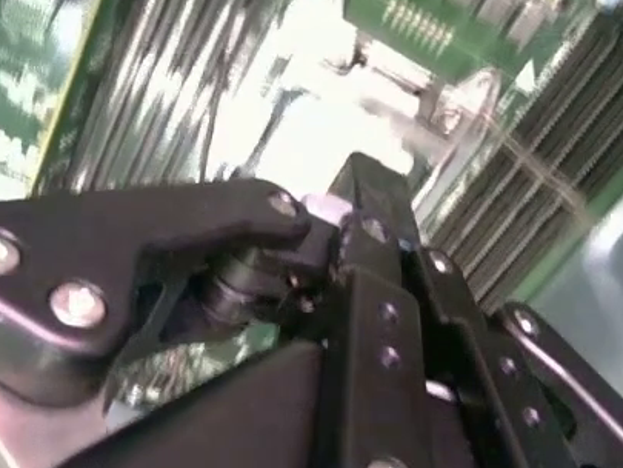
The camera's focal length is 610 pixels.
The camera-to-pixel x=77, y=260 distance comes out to 7.7cm.
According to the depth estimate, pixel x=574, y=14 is 17.8cm from the camera.
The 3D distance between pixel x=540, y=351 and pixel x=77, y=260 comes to 8.4cm.
